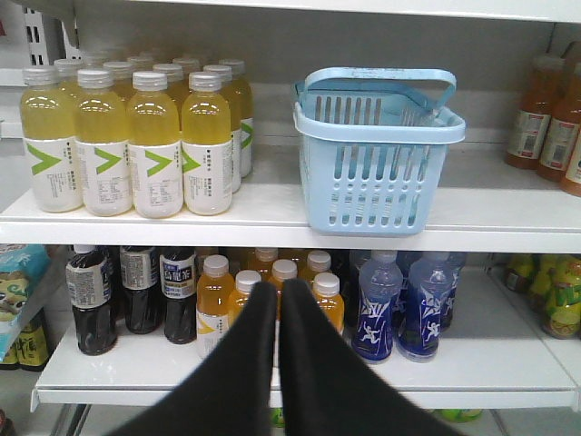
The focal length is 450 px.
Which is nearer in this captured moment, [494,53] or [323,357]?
[323,357]

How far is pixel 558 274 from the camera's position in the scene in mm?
820

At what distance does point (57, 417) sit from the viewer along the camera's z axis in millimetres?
936

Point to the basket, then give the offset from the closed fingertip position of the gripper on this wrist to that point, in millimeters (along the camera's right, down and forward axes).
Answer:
(373, 182), offset (113, -52, 410)

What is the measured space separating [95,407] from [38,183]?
610mm

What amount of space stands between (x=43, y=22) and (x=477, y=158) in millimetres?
839

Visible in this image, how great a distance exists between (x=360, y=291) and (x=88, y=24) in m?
0.664

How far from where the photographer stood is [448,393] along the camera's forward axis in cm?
72.8

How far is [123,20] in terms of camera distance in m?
0.804

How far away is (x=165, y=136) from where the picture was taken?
1.804ft

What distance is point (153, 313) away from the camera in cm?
80.4

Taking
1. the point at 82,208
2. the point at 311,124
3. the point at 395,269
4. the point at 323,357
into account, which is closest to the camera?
the point at 323,357

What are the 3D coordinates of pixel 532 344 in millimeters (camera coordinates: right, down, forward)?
(470, 266, 834)

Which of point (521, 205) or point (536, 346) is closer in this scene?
point (521, 205)

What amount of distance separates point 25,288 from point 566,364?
95.0cm

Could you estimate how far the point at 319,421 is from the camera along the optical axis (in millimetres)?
60

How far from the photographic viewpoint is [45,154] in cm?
55.5

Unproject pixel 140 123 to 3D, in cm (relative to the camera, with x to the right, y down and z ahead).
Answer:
(-16.6, -9.2, 54.0)
